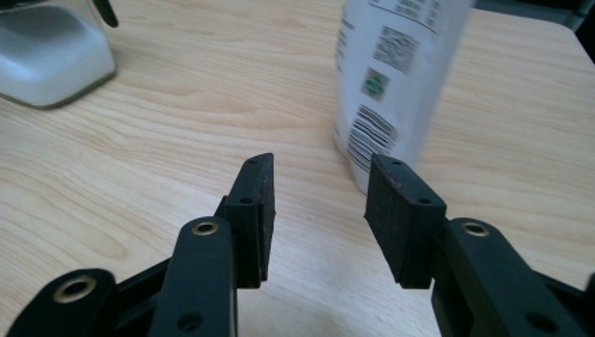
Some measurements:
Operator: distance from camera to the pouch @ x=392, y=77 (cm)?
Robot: The camera is 13.4 cm from the pouch @ x=392, y=77.
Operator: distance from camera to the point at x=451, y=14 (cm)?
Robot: The camera is 10.7 cm from the point at x=451, y=14.
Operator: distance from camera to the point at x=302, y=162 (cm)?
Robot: The camera is 18.9 cm from the point at x=302, y=162.
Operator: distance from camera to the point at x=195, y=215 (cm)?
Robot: The camera is 15.8 cm from the point at x=195, y=215.
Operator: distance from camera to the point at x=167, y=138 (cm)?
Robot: The camera is 19.8 cm from the point at x=167, y=138.
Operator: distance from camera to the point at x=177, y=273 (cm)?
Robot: The camera is 5.7 cm from the point at x=177, y=273.
